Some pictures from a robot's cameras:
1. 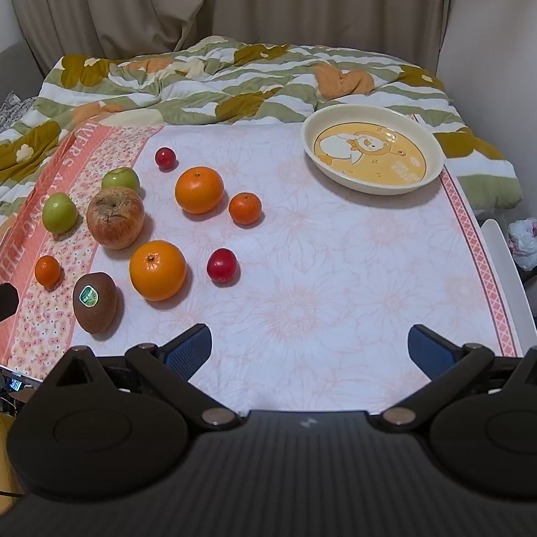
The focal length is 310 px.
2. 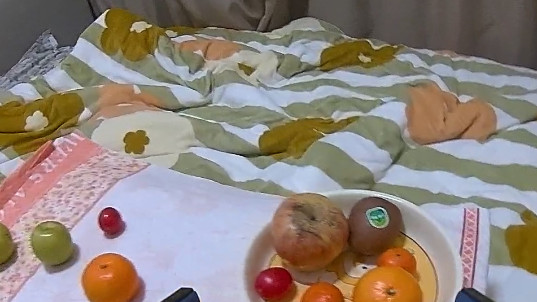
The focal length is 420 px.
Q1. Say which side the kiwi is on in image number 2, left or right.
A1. right

